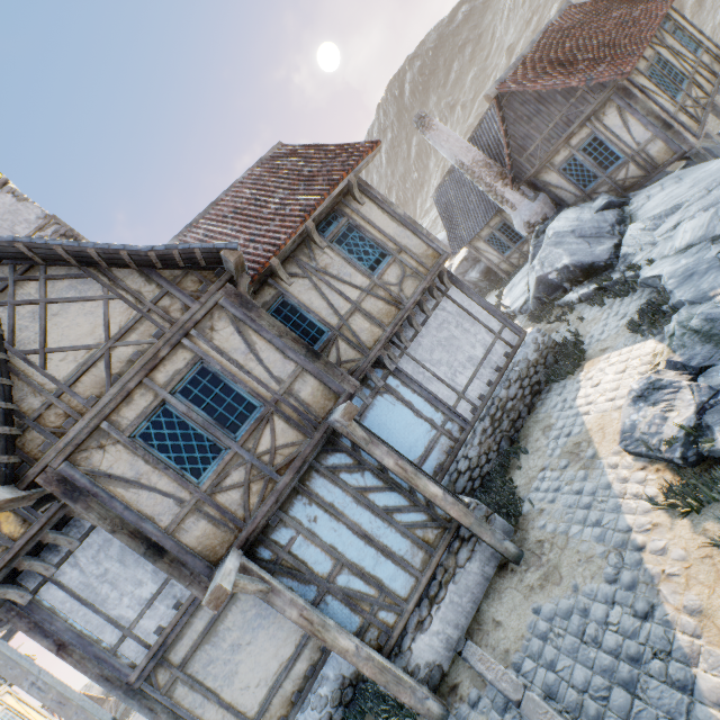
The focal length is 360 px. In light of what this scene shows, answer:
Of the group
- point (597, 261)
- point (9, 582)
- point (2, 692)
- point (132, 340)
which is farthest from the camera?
point (2, 692)

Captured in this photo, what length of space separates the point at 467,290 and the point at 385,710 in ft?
29.5

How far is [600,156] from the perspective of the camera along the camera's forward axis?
12297mm

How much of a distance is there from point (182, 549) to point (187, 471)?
1.11 metres

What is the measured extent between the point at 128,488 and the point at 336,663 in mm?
5575

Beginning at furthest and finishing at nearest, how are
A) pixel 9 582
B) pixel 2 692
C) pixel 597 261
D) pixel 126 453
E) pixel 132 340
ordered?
1. pixel 2 692
2. pixel 597 261
3. pixel 9 582
4. pixel 132 340
5. pixel 126 453

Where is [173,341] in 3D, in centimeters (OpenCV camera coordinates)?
(-310, -31, 599)

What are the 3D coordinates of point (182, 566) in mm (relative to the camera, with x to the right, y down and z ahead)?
(-2649, 3087, 5383)

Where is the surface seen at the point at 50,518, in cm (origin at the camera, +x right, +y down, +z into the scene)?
(-556, 284, 646)

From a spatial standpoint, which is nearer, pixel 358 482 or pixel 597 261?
pixel 358 482

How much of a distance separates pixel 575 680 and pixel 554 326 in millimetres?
8901

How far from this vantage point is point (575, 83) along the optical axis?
10.9 m

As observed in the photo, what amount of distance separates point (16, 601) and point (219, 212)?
928cm

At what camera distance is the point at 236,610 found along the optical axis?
734 cm

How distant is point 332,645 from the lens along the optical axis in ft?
17.3

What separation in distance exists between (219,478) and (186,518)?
2.37ft

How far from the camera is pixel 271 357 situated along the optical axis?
6340 mm

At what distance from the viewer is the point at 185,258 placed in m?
6.13

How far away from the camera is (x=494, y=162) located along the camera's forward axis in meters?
14.5

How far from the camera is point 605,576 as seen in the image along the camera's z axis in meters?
4.79

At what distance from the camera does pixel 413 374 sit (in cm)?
874

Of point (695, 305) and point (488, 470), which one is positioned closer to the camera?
point (695, 305)

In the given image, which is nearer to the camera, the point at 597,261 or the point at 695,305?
the point at 695,305
